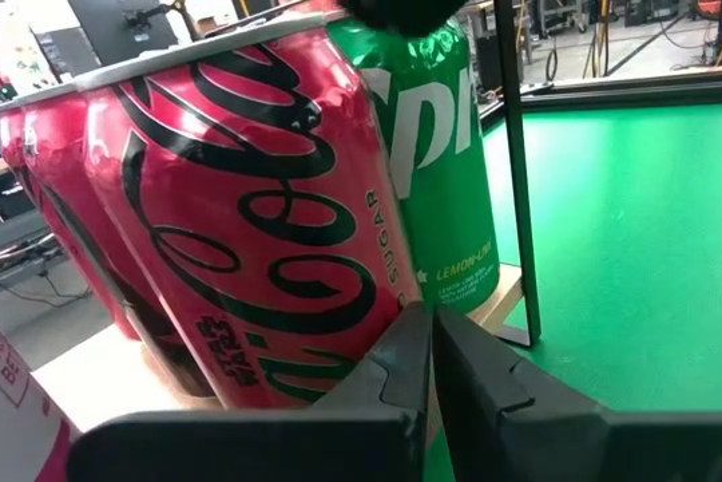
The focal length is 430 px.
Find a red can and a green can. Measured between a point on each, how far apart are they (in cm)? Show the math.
Red can: pixel (55, 106), depth ≈ 12.0 cm
Green can: pixel (417, 72), depth ≈ 13.0 cm
Gap in the image plane ≈ 10.3 cm
Depth gap = 13.0 - 12.0 = 1.0 cm
Total distance = √(gap in the image plane² + depth gap²) = √(10.3² + 1.0²) = 10.3 cm
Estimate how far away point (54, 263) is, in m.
2.511
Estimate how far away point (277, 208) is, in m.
0.089
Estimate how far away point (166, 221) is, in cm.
8.8
